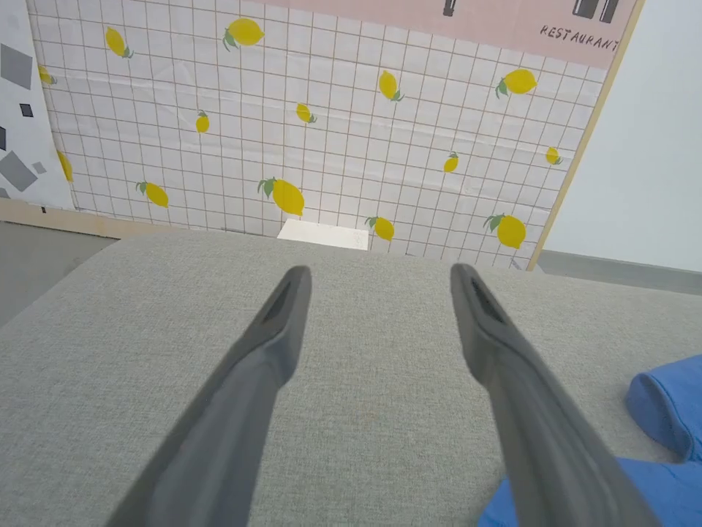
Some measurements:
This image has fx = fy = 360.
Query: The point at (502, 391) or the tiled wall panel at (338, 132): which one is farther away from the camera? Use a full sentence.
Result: Comparing the point at (502, 391) with the tiled wall panel at (338, 132), the object at greater depth is the tiled wall panel at (338, 132).
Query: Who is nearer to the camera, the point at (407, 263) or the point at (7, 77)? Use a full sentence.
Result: Between the point at (7, 77) and the point at (407, 263), the nearer to the camera turns out to be the point at (407, 263).
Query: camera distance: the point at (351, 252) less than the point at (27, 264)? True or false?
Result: true
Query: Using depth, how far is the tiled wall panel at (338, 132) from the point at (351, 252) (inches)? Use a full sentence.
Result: The Euclidean distance from the tiled wall panel at (338, 132) to the point at (351, 252) measures 19.2 in.
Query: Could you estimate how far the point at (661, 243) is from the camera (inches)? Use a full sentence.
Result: The point at (661, 243) has a depth from the camera of 43.3 in.
